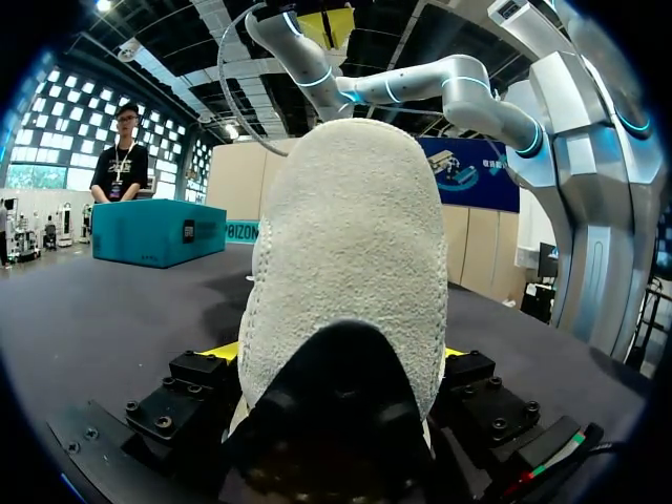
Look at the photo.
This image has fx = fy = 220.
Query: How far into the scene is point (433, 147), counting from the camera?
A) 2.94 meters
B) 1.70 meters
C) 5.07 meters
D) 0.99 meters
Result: B
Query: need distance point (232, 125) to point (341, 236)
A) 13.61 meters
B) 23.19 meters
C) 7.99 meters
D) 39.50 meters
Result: C
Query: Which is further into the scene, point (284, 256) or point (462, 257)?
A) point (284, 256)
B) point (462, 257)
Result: B
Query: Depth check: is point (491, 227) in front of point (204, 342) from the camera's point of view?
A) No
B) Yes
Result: A
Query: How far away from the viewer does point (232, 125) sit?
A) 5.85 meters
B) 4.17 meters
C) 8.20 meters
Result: A
